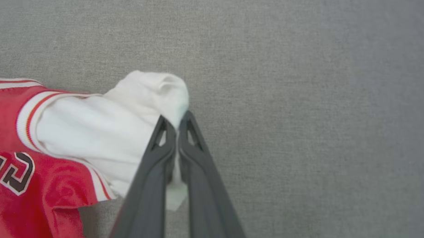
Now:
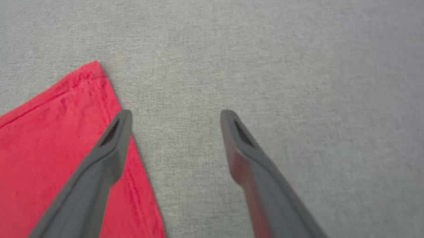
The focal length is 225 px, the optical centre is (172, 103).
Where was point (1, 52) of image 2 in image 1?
[22, 37]
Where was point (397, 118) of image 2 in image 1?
[403, 147]
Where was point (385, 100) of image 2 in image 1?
[395, 129]
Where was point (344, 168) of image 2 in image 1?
[353, 188]
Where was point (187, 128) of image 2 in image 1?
[217, 139]
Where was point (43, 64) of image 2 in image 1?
[70, 57]
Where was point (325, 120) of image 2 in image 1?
[342, 143]
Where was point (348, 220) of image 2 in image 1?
[351, 232]
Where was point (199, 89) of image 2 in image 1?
[230, 102]
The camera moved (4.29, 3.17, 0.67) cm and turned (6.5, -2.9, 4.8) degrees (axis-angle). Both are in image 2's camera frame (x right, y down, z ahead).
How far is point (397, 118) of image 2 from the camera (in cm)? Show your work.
Match in image 1: (403, 147)
Lens distortion: too large to triangulate
Depth ≈ 17.2 cm
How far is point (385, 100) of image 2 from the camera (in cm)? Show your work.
Match in image 1: (395, 129)
Lens distortion: too large to triangulate
Depth ≈ 18.0 cm
